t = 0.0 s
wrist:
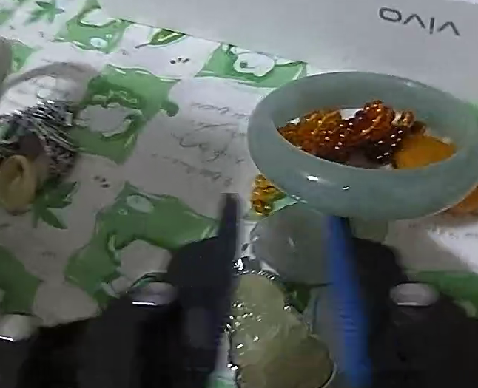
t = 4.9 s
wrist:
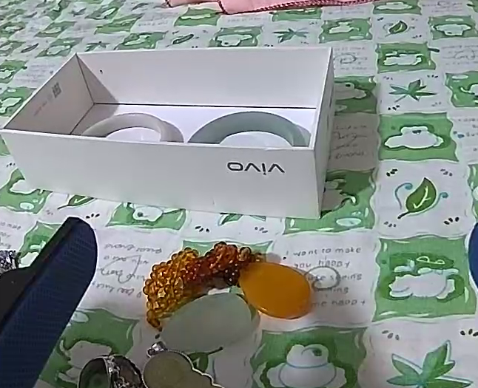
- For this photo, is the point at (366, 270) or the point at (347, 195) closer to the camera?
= point at (366, 270)
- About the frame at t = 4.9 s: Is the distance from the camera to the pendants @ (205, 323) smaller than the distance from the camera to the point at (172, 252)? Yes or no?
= Yes
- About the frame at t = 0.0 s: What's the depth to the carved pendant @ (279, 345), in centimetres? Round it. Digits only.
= 12
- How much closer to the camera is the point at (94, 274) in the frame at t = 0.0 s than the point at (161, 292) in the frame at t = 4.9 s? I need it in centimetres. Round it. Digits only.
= 5
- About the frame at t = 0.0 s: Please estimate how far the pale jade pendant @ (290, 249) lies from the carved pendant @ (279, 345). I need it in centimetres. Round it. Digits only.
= 3
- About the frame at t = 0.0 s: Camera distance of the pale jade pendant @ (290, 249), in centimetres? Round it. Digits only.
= 14
